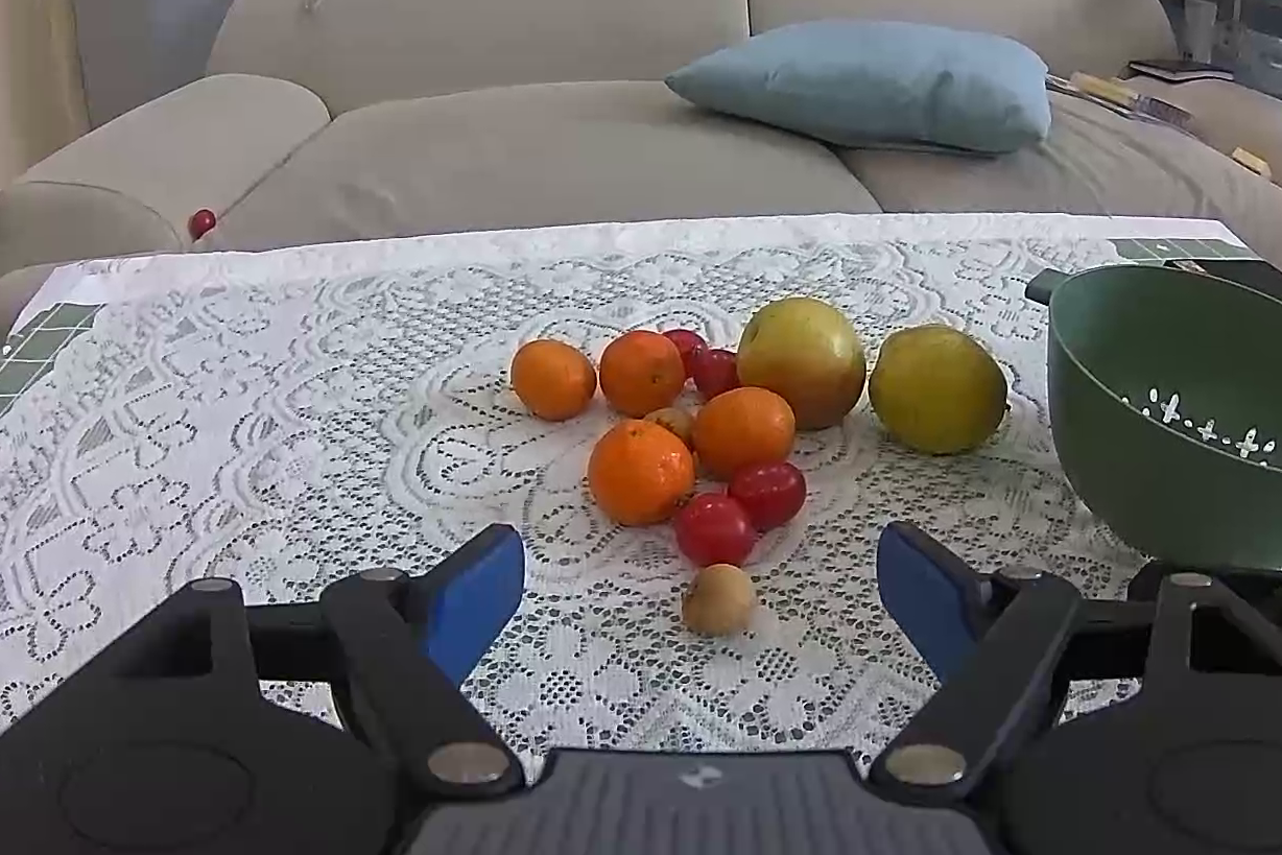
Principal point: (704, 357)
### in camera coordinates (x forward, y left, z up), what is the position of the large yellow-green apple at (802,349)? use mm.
(369, -49, 1)

